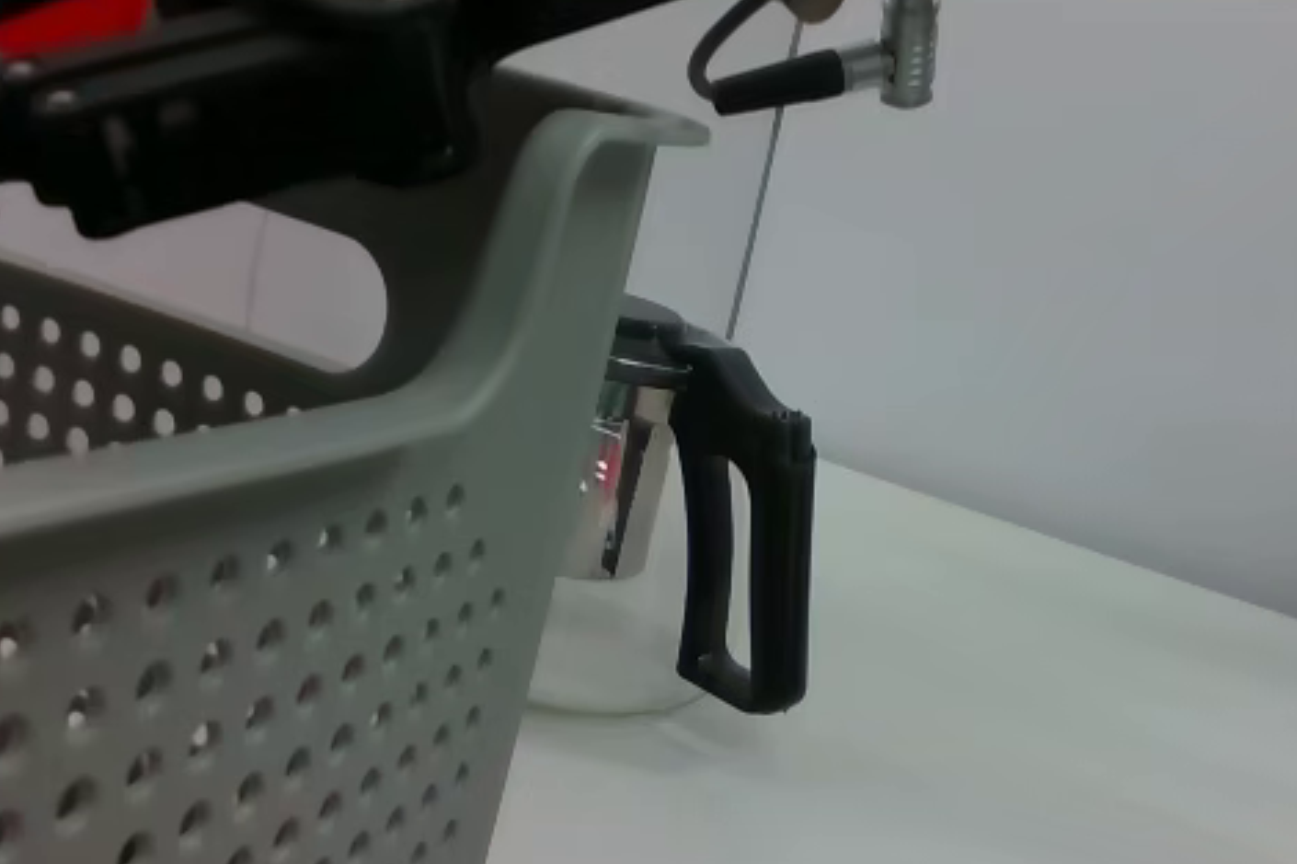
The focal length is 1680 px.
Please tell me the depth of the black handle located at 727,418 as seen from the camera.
48.2 centimeters

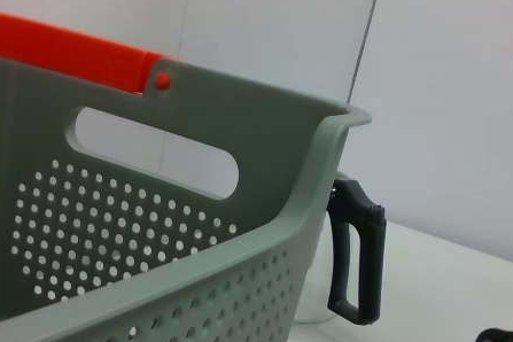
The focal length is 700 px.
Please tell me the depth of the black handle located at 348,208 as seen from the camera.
51.1 centimeters

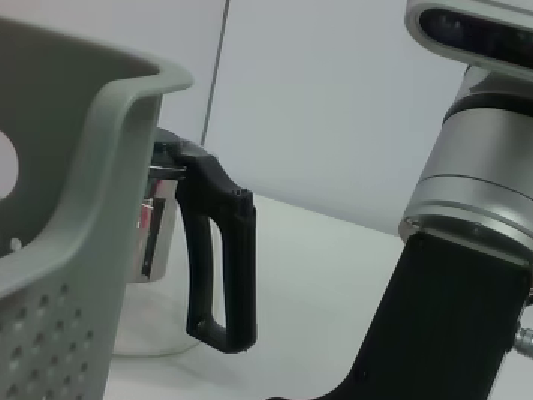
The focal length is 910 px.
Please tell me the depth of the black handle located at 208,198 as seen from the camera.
48.3 centimeters

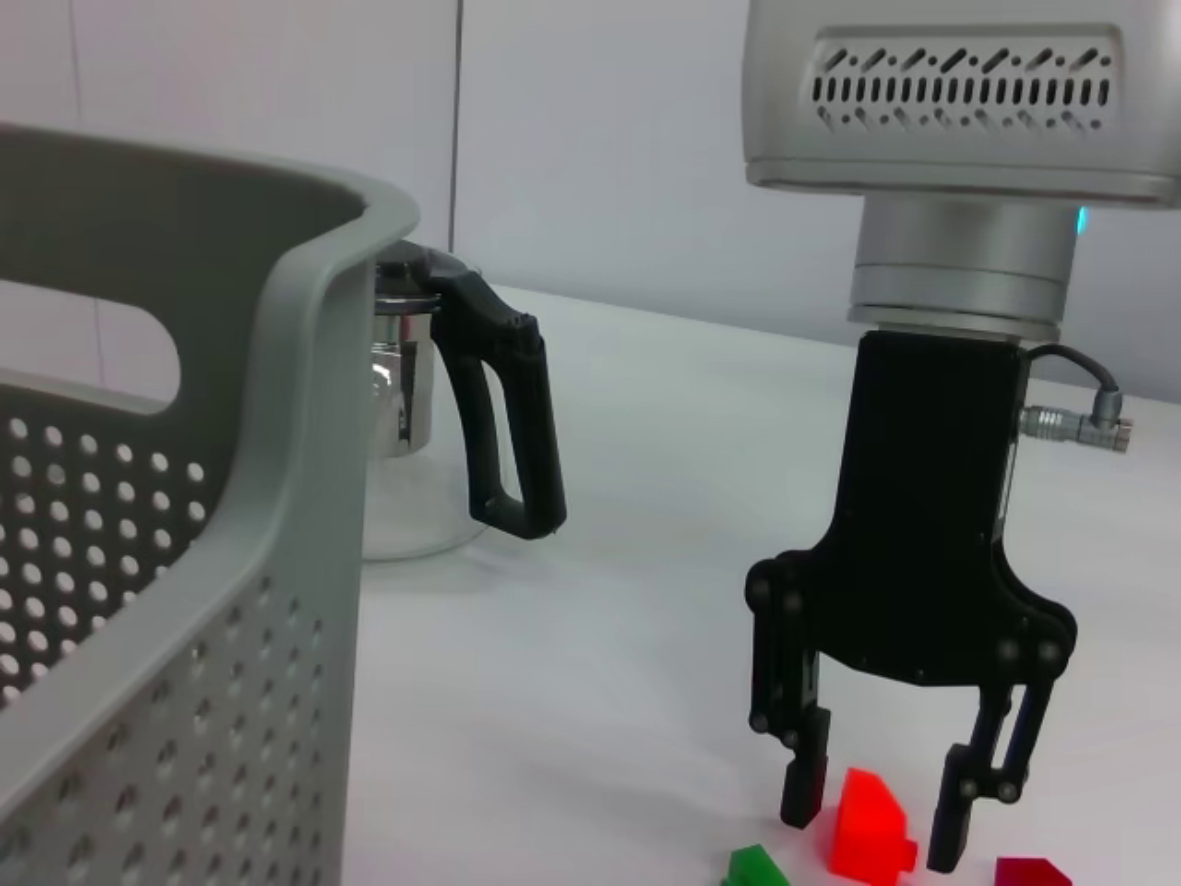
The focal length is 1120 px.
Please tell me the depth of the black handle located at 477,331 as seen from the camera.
42.2 centimeters

